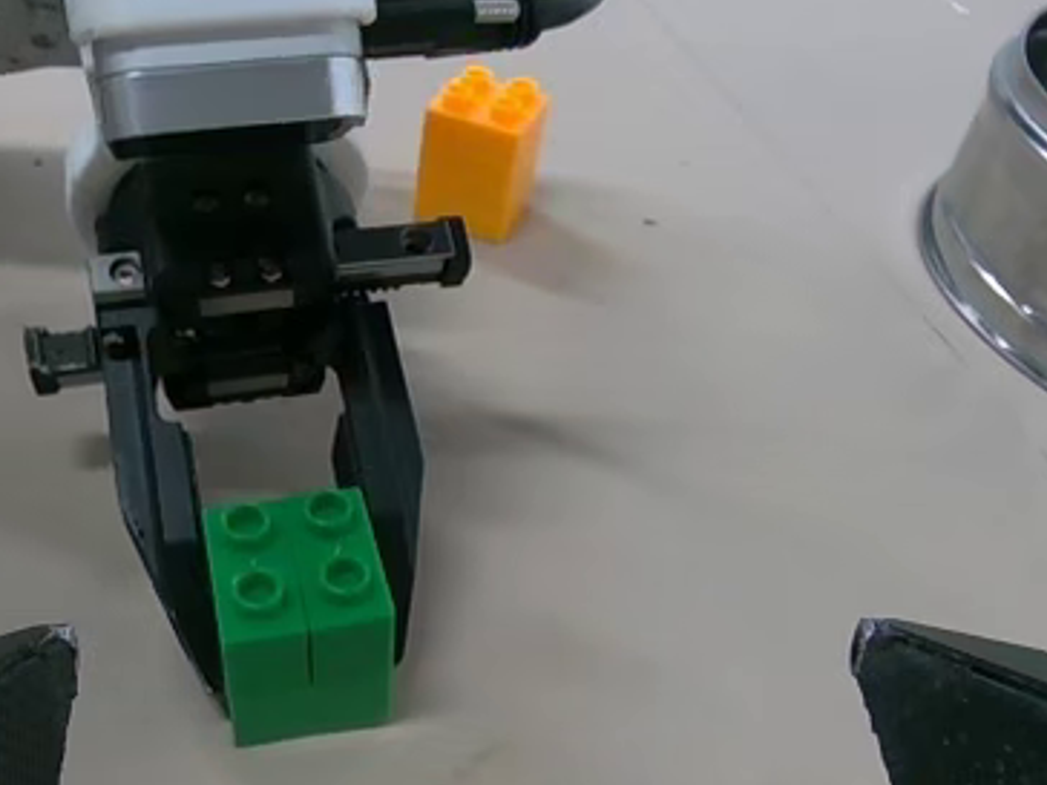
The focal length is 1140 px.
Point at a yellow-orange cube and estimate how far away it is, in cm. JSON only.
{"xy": [484, 122], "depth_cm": 32.8}
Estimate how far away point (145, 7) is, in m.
0.166
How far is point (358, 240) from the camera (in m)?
0.233
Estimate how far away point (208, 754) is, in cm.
21.2
